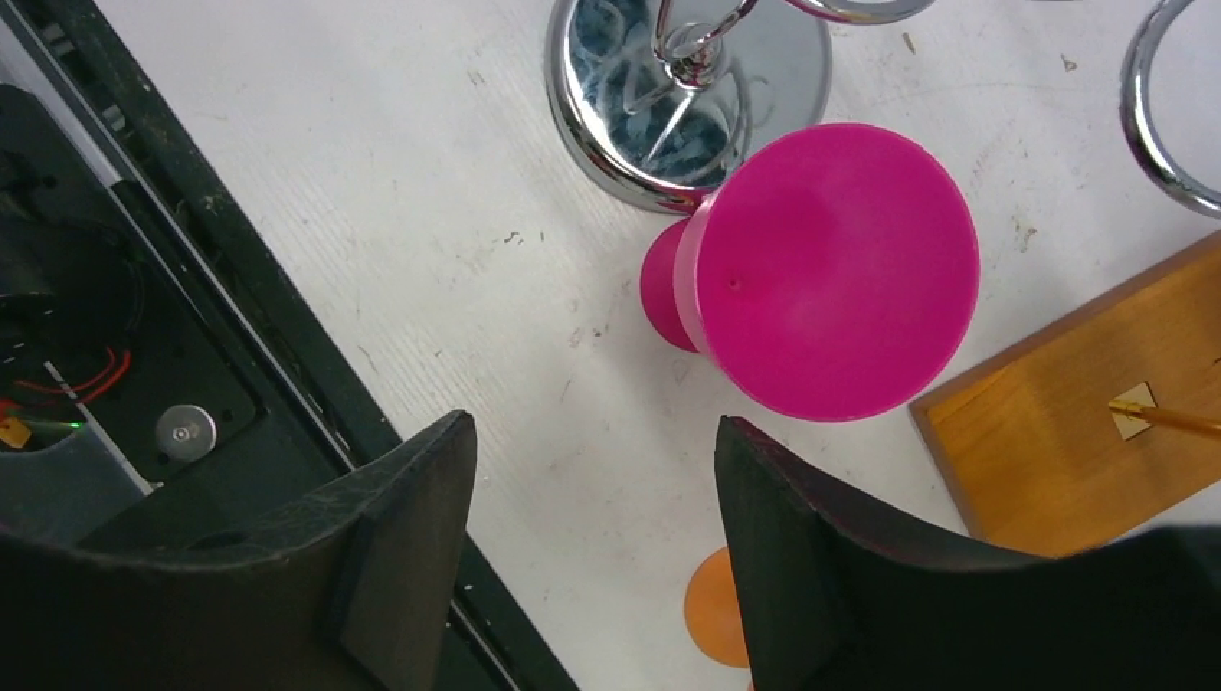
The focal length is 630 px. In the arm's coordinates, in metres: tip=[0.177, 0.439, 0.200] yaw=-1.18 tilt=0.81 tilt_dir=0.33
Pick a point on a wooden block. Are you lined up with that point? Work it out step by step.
Wooden block: pixel (1057, 485)
Going straight down, the gripper lands at: (578, 355)
Offset right in the image ≈ 0.262 m
Offset up in the image ≈ -0.072 m
Image right, in the arm's axes = (cos(yaw), sin(yaw)) = (cos(-1.18), sin(-1.18)) = (0.381, -0.925)
Image up, in the arm's axes = (-sin(yaw), cos(yaw)) = (0.925, 0.381)
Move = offset right × image right + offset up × image up = 0.262 × (0.381, -0.925) + (-0.072) × (0.925, 0.381) = (0.033, -0.270) m
Target = tip + move = (0.177, 0.439) + (0.033, -0.270) = (0.210, 0.169) m
Distance to move = √(0.033² + (-0.270)²) = 0.272 m
Lined up (within 0.02 m)? 0.272 ≥ 0.02, so no
